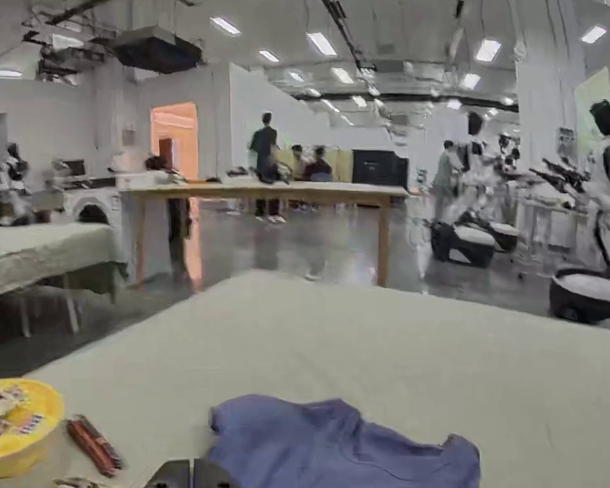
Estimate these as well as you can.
Which is the more faraway one, the point at x=496, y=442 or the point at x=159, y=207?
(A) the point at x=496, y=442
(B) the point at x=159, y=207
Answer: (B)
Which is the more faraway one, the point at x=198, y=89 or the point at x=358, y=268?
(A) the point at x=198, y=89
(B) the point at x=358, y=268
Answer: (A)
Which is the more faraway one, the point at x=241, y=251 or the point at x=36, y=268?
(A) the point at x=36, y=268
(B) the point at x=241, y=251
Answer: (B)
how far away is the point at x=324, y=99 from the camera in this shot
(A) 2.33m
(B) 4.28m
(C) 7.88m
Answer: (C)
